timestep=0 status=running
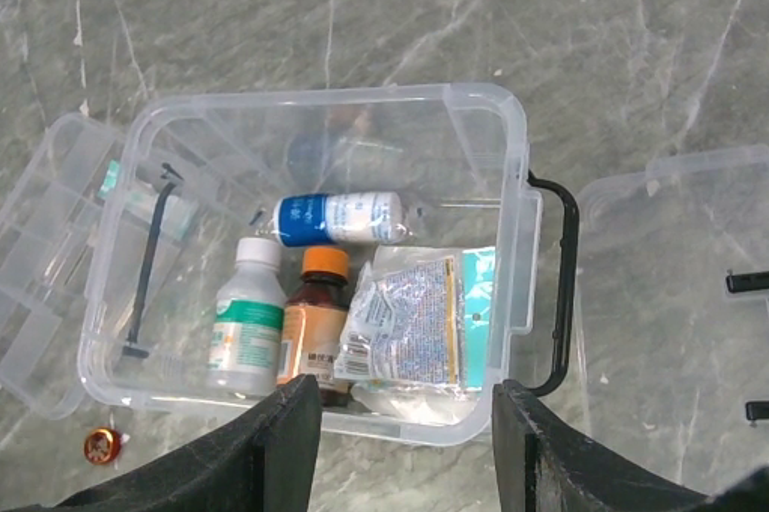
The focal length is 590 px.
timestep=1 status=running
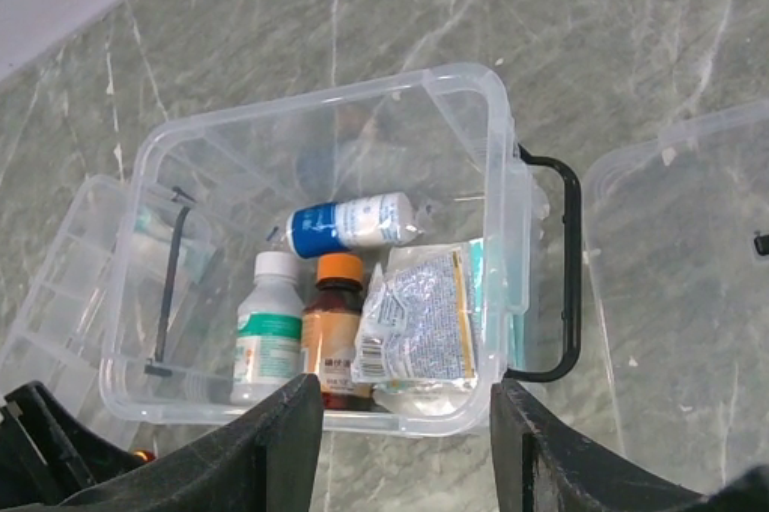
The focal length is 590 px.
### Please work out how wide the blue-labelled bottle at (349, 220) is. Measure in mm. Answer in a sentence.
In reality, the blue-labelled bottle at (349, 220) is 30 mm wide.

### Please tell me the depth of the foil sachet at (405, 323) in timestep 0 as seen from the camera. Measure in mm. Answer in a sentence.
The foil sachet at (405, 323) in timestep 0 sits 335 mm from the camera.

